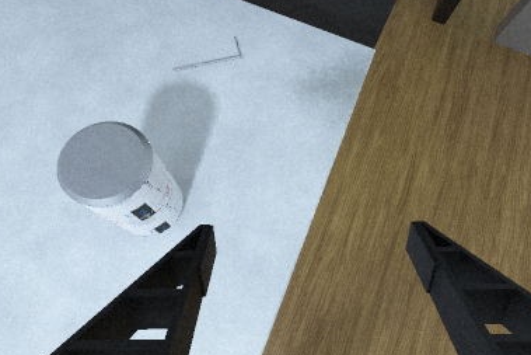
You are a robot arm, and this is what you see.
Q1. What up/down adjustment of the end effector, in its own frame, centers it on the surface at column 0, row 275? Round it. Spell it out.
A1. down: fifteen centimetres

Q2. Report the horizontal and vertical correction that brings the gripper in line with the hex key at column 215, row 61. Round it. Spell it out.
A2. left: nine centimetres; up: one centimetre

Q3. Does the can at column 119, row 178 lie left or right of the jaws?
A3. left

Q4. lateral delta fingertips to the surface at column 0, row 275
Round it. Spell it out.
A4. left: twenty-eight centimetres

